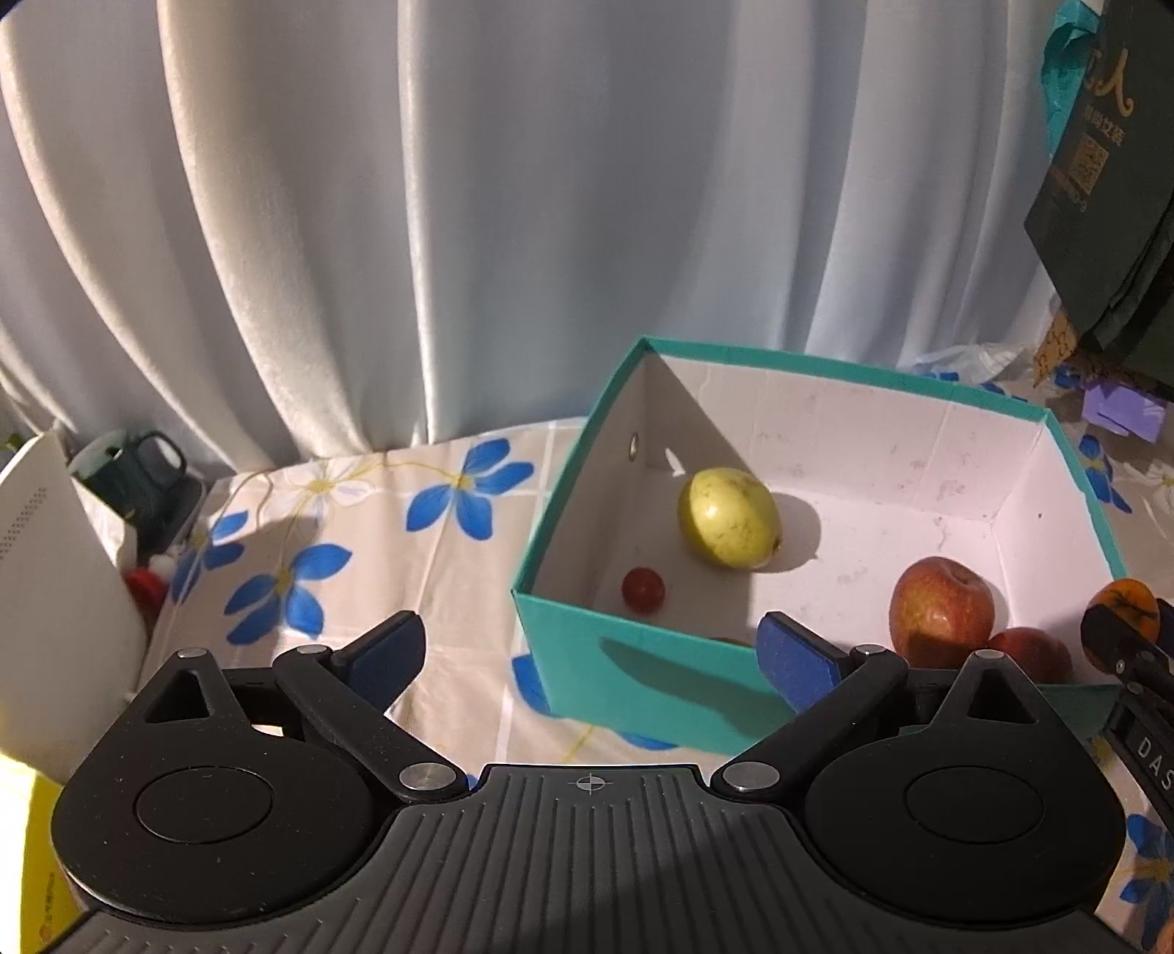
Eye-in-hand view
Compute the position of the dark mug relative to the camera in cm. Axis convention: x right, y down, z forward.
(-40.4, -1.2, 36.9)
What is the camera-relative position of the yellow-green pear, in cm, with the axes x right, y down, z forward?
(7.8, 1.9, 29.6)
